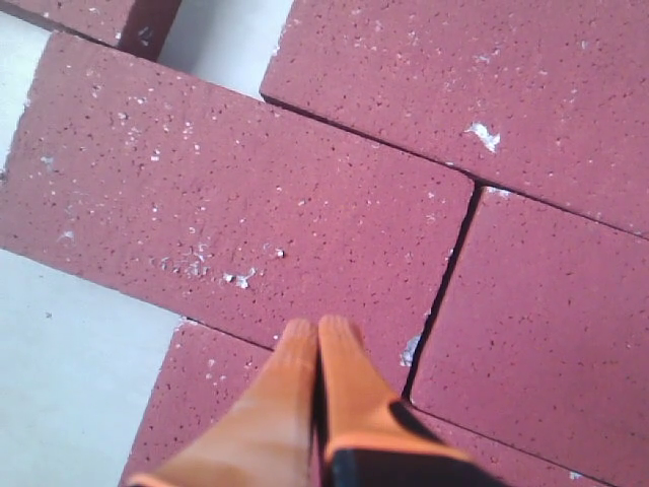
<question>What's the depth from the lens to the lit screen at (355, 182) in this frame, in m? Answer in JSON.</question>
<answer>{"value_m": null}</answer>
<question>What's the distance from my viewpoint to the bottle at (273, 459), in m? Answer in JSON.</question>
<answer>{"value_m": null}</answer>
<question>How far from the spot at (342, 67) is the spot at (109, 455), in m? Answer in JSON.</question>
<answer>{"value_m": 0.273}</answer>
